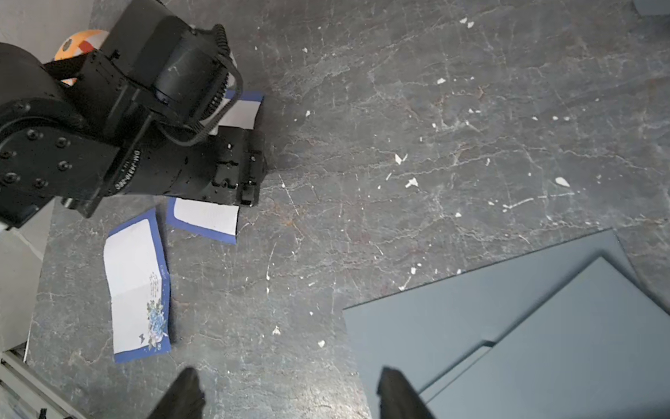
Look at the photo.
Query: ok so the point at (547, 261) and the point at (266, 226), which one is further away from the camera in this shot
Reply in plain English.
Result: That's the point at (266, 226).
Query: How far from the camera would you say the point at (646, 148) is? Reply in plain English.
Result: About 11.4 inches.
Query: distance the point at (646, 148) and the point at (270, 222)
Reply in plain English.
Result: About 12.6 inches apart.
